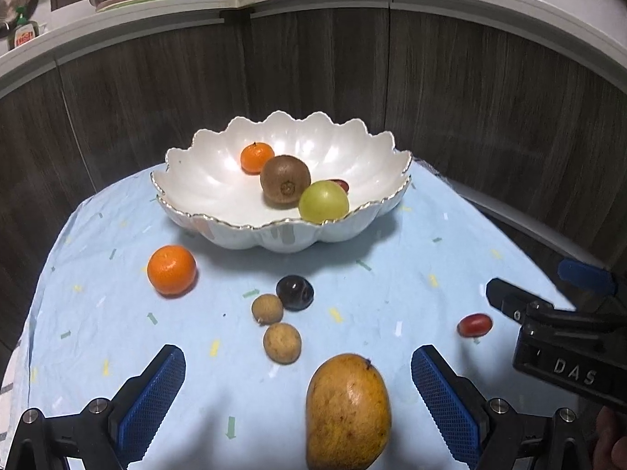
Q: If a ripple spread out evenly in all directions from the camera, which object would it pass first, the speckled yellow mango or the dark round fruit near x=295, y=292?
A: the speckled yellow mango
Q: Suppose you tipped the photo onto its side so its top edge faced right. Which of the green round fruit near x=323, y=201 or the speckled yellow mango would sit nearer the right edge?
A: the green round fruit
